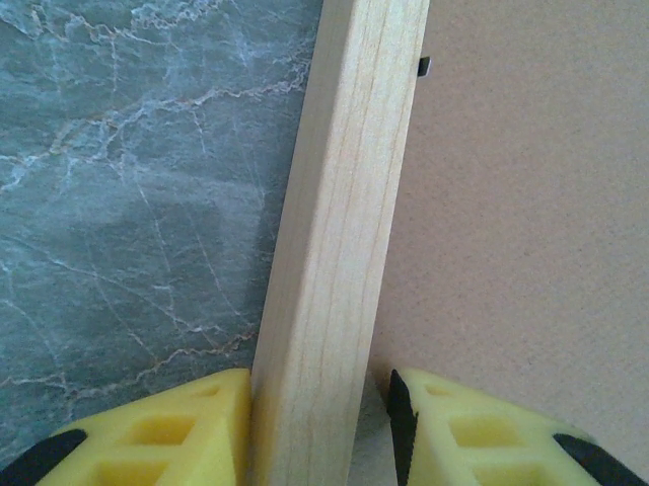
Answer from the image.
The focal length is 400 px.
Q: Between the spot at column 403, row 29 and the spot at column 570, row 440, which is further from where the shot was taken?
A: spot at column 403, row 29
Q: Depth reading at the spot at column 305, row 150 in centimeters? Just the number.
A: 9.5
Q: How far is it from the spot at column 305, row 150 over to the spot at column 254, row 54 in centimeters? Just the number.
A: 3.0
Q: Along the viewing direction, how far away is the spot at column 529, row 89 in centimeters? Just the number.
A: 13.2
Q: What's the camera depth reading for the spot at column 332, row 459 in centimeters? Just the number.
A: 8.4
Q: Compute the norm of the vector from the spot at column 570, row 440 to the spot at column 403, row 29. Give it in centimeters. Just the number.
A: 8.7
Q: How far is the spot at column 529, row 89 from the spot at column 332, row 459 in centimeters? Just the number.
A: 12.8
